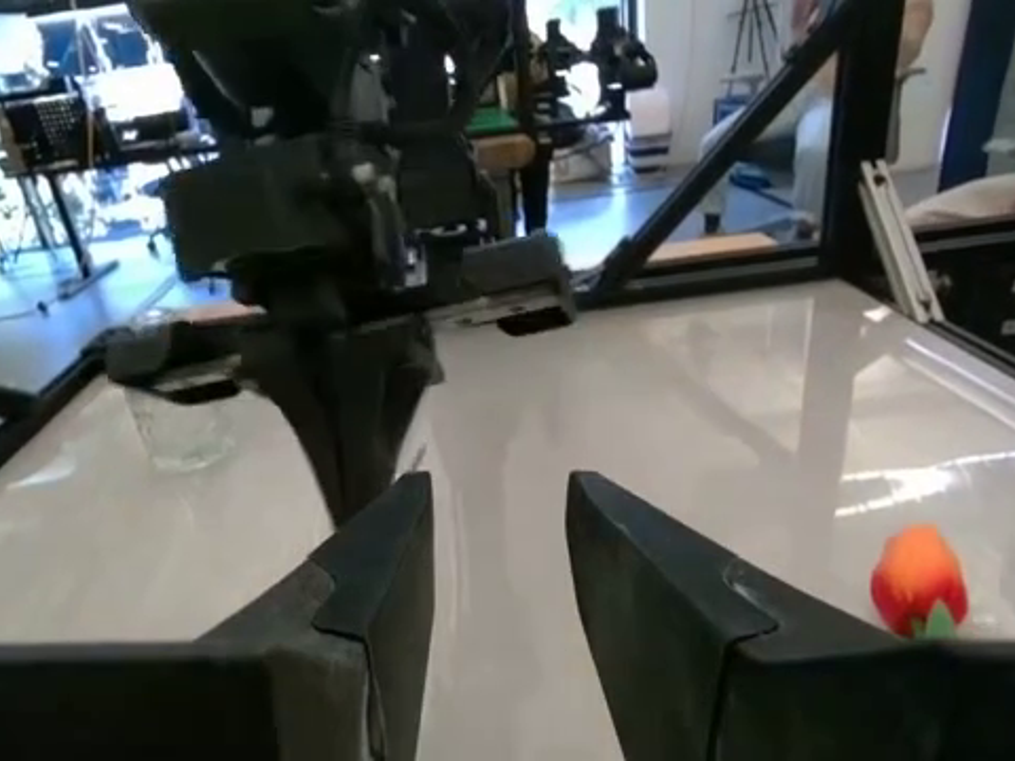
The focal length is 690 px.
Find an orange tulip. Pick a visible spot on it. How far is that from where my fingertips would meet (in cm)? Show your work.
Where the fingertips would meet: pixel (500, 507), depth ≈ 11.0 cm
Orange tulip: pixel (916, 578), depth ≈ 26.3 cm
Forward = object depth - fingertip depth = 26.3 - 11.0 = 15.3 cm
Right of the fingertips ≈ 17.6 cm
Down from the fingertips ≈ 5.5 cm
Distance = √(forward² + right² + down²) = √(15.3² + 17.6² + 5.5²) = 24.0 cm
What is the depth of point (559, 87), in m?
2.232
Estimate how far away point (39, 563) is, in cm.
40.6
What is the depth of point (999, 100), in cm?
251.9
